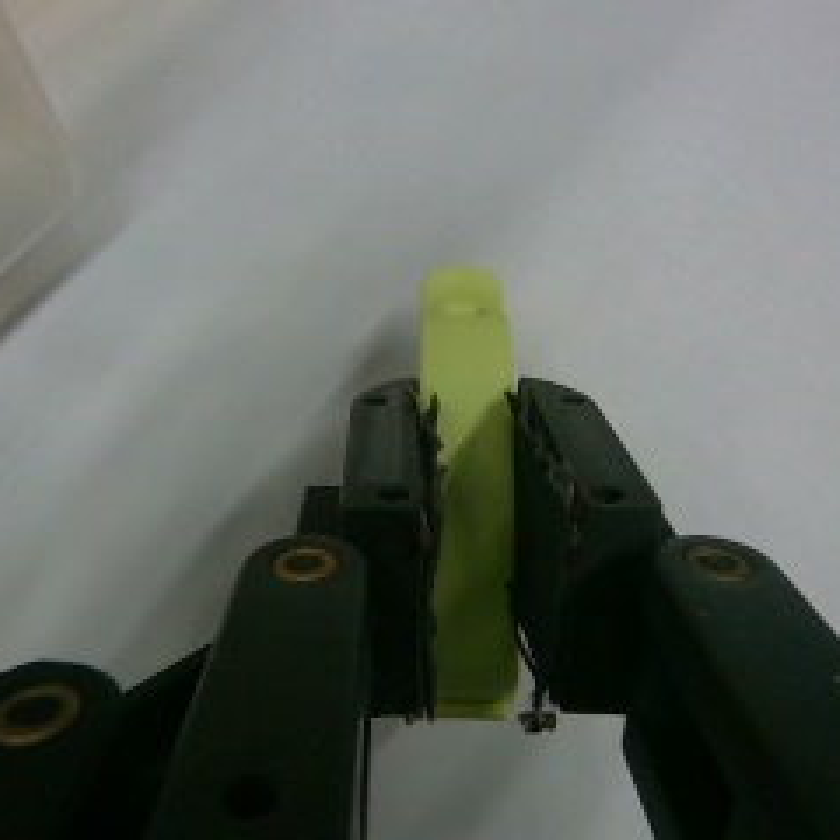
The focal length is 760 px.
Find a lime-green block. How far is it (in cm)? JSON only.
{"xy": [463, 323], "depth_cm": 9.5}
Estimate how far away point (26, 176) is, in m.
0.153
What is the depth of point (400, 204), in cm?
15.3
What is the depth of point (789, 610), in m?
0.063
